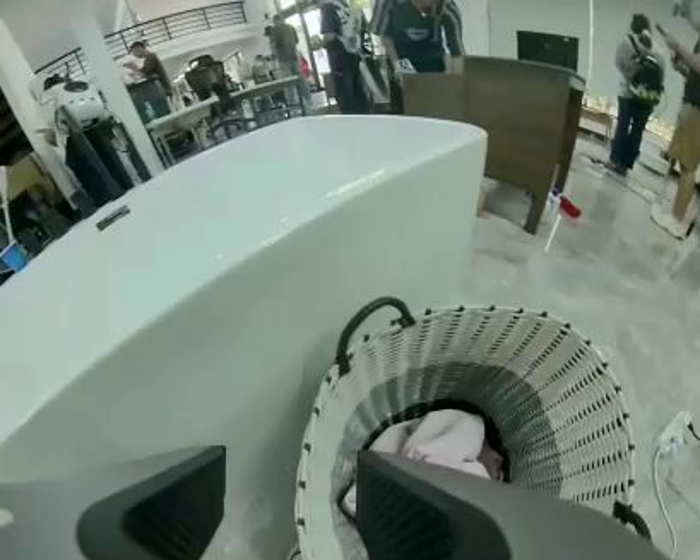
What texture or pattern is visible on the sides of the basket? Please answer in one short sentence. The sides of the basket have a woven texture with light strands and a darker band.
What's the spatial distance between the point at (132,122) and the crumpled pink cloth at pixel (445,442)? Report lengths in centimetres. Approximately 305.7 centimeters.
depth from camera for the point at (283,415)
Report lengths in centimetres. Approximately 33.9 centimeters.
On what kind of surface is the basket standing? A shiny grey floor
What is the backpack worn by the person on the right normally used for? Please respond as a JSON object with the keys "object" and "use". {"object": "backpack", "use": "carrying personal belongings on the back"}
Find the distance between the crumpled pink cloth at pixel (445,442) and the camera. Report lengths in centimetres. Around 38.6 centimeters.
